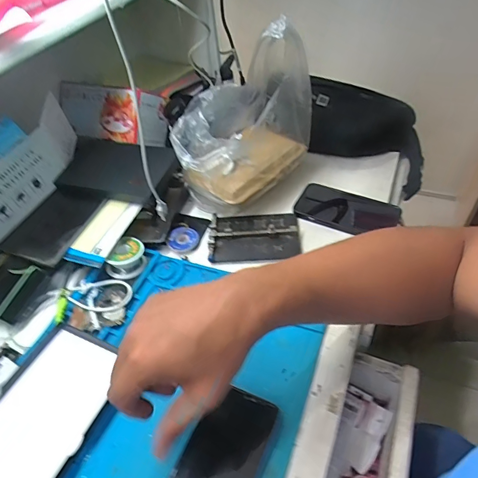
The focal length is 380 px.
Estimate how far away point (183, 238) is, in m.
0.55
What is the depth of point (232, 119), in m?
0.49
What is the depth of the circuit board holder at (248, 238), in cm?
55.2
